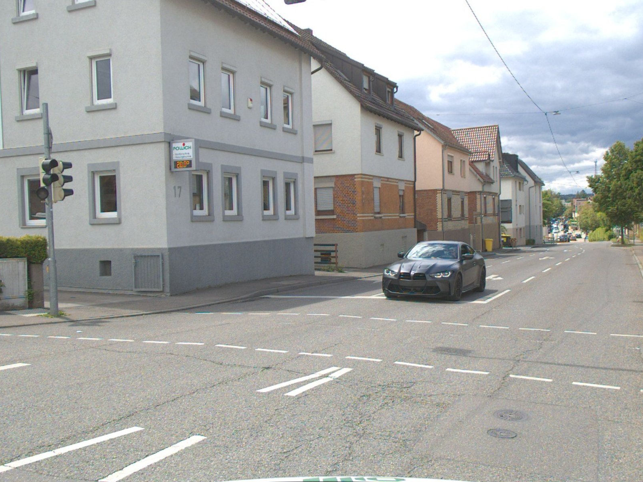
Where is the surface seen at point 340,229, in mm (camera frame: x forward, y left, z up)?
(31667, -919, 546)

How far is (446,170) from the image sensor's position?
45.7 m

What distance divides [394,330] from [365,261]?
67.2 feet

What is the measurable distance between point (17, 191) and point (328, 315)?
1233 centimetres

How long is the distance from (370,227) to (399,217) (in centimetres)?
463

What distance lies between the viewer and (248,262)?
69.9 feet

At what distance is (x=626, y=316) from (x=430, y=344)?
5375 millimetres

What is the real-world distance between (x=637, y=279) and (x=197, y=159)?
14995 millimetres

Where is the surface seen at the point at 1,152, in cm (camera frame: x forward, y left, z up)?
(2021, 997, 265)

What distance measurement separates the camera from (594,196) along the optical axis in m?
73.4

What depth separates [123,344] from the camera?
9.59 metres

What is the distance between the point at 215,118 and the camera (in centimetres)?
1979

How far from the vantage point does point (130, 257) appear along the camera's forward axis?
18207mm

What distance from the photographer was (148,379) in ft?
22.8

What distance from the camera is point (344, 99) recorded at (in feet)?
102

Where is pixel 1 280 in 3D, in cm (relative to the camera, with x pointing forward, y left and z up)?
(1423, 702, -84)

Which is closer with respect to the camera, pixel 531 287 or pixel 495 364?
pixel 495 364

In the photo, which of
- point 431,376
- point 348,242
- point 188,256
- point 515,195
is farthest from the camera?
point 515,195

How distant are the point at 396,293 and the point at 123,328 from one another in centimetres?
675

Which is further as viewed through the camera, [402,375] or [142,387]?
[402,375]

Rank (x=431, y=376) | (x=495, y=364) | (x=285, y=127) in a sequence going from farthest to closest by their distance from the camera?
(x=285, y=127) > (x=495, y=364) > (x=431, y=376)

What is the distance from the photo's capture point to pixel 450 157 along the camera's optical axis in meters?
47.4

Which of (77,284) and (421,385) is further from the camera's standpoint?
(77,284)
